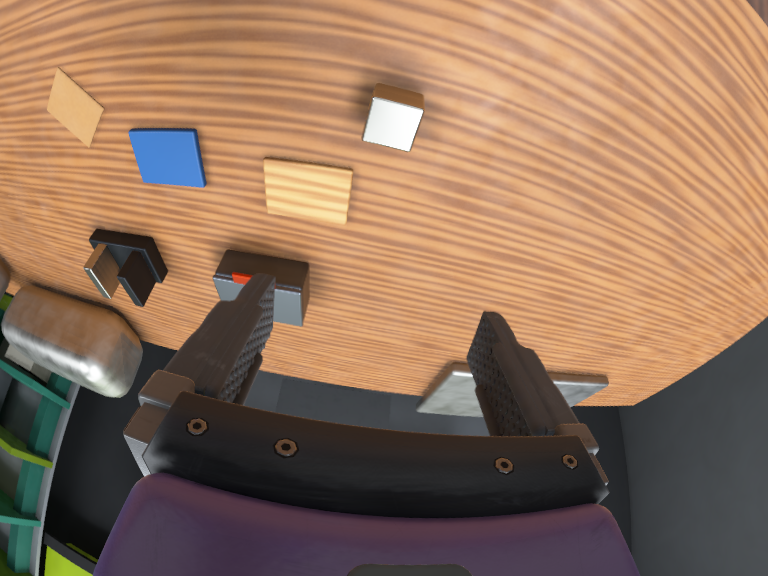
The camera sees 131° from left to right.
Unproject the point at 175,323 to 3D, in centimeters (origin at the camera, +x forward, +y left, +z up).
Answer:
(67.3, 48.1, -8.2)

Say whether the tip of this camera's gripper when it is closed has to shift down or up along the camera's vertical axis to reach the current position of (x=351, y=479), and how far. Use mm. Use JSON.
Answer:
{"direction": "down", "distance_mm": 19}

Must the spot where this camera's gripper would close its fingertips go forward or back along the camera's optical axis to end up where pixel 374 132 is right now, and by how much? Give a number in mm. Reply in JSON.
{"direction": "forward", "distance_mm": 111}

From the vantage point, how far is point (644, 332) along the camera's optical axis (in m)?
0.55

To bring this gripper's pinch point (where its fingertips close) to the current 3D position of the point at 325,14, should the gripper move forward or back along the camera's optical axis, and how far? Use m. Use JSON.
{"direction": "forward", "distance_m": 0.058}

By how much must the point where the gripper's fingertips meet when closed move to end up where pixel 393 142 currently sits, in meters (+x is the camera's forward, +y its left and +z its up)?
(0.117, -0.011, 0.139)

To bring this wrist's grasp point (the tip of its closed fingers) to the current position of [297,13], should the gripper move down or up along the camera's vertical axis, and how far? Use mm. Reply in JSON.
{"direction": "up", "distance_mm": 244}

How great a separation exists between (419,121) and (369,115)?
0.135 feet

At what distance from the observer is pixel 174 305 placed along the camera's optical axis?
0.61 m

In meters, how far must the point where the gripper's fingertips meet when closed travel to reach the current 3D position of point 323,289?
0.38

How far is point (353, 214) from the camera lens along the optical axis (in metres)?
0.39

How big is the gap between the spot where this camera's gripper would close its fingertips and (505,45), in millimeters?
252

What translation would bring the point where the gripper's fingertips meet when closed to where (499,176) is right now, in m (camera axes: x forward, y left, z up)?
(0.177, -0.126, 0.133)

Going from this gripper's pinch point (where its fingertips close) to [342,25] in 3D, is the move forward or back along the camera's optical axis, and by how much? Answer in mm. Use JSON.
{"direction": "forward", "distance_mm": 67}

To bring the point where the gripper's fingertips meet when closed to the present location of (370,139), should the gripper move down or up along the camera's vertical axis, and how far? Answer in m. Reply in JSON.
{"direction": "up", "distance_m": 0.142}

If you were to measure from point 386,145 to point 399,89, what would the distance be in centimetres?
5.4

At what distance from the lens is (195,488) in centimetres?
4.2

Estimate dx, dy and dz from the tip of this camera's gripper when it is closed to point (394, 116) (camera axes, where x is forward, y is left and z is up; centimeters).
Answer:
(9.8, -1.2, 15.4)

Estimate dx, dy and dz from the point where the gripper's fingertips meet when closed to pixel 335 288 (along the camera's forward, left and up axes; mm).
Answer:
(359, 71, 14)

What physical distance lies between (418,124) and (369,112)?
41mm
